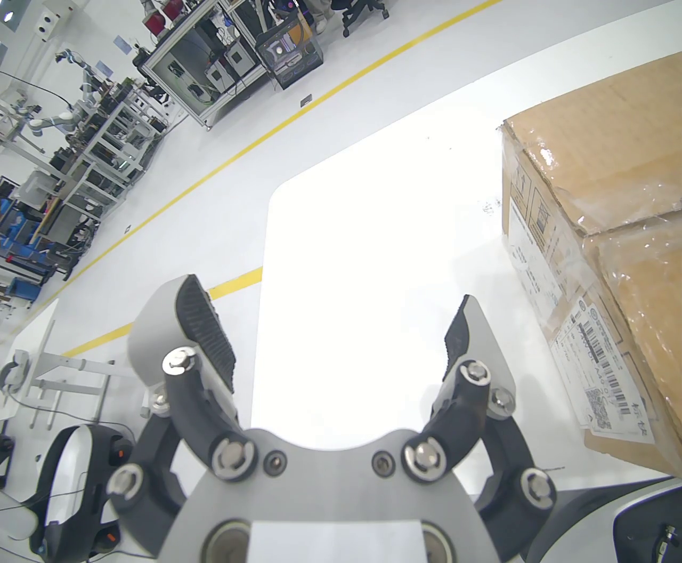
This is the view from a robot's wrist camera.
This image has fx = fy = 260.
point (143, 251) camera range - 2.5 m.
camera depth of point (193, 114) - 2.8 m.
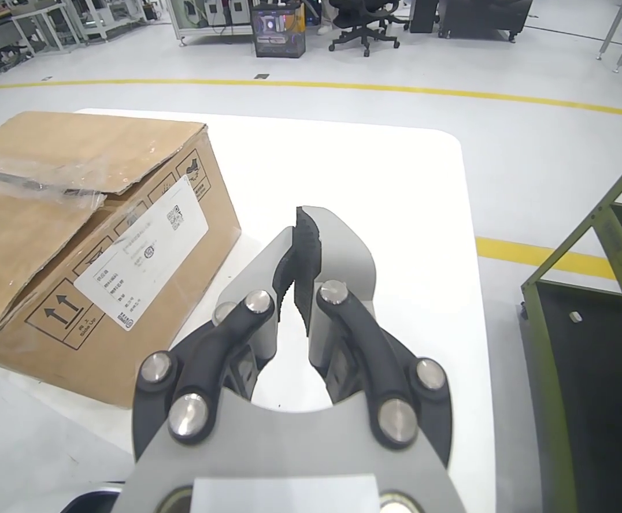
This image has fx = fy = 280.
the white label seen at (143, 259) camera range - 0.2 m.
camera depth of point (393, 227) - 0.4 m.
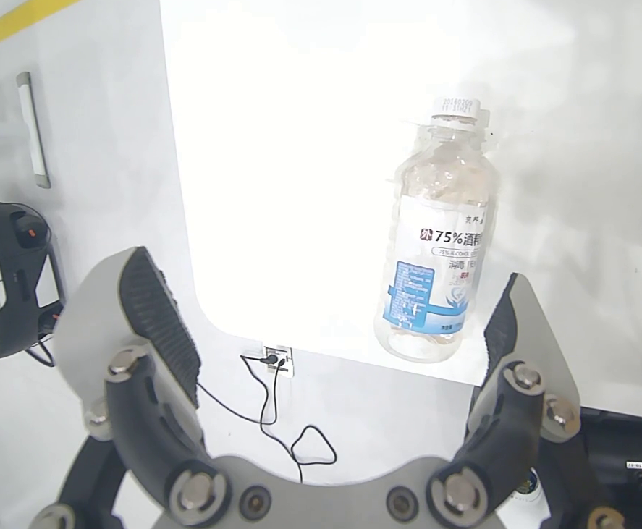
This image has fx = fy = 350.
point (487, 67) camera range - 0.2 m.
camera depth of point (356, 129) - 0.3 m.
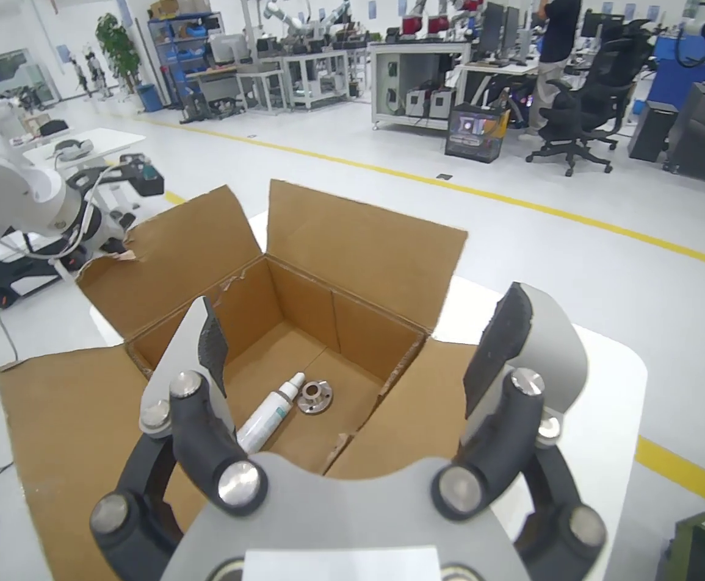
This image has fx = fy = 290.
the metal flange seen at (314, 396) camera range - 0.4 m.
camera depth of the small white dropper bottle seen at (264, 416) - 0.4 m.
